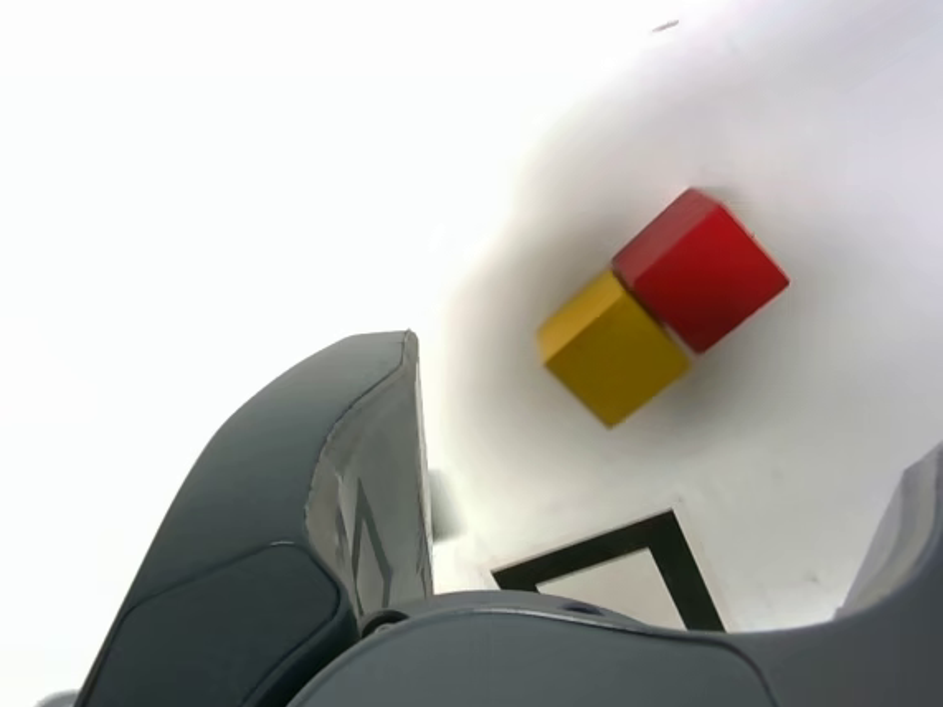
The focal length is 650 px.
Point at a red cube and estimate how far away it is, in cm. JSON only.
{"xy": [696, 268], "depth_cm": 22.5}
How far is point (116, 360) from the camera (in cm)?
31.2
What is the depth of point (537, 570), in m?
0.336
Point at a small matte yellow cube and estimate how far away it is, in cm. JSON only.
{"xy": [603, 346], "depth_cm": 24.1}
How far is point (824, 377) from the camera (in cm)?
27.6
